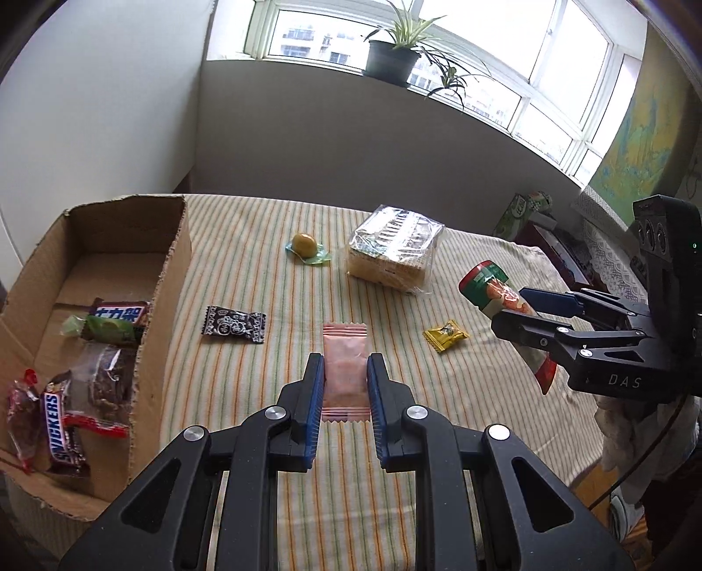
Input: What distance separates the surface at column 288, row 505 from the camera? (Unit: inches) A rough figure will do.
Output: It's roughly 5in from the lens.
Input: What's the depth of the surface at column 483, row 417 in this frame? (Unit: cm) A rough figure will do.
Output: Maybe 20cm.
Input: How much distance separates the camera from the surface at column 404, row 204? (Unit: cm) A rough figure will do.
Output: 84cm, roughly.
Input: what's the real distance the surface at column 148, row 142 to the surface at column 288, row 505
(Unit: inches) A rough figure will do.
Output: Best guess: 23in.
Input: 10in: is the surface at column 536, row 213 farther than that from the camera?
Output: Yes
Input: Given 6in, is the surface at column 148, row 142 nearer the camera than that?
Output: No
